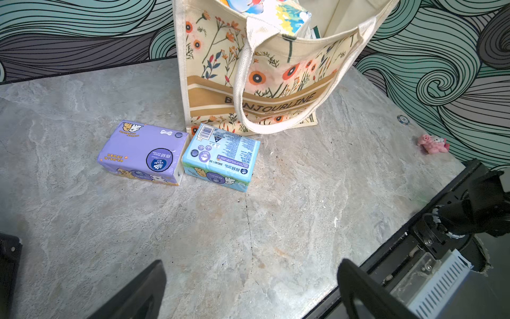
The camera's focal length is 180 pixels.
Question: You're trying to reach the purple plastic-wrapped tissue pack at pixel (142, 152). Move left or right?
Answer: Left

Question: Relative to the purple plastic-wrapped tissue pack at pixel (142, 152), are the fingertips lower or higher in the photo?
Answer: Lower

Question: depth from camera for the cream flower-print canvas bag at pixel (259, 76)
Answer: 290 mm

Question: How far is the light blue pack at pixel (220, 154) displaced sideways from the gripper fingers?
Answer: Left: 62 mm

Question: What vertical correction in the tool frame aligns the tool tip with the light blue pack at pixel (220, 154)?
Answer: Down: 59 mm

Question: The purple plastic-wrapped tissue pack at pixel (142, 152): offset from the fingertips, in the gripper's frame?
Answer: Left: 205 mm, down: 47 mm and forward: 246 mm

